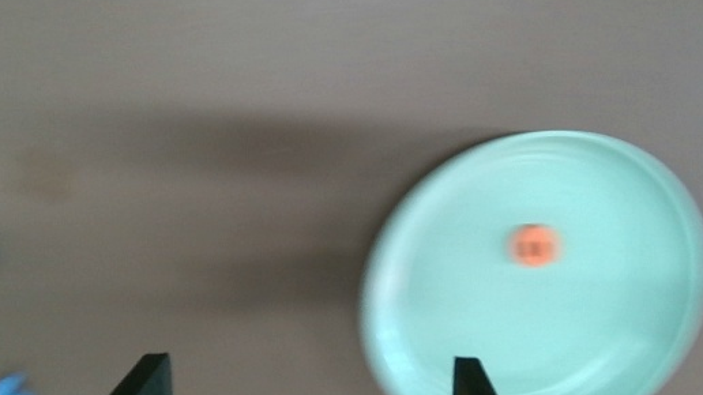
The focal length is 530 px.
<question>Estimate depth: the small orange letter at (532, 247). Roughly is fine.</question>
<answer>30 centimetres</answer>
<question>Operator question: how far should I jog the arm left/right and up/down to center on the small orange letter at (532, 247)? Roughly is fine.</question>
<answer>12 centimetres right and 1 centimetre up</answer>
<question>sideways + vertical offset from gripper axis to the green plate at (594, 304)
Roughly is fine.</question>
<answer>16 centimetres right; 3 centimetres down</answer>
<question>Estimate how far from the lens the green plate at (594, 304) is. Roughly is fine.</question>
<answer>32 centimetres</answer>
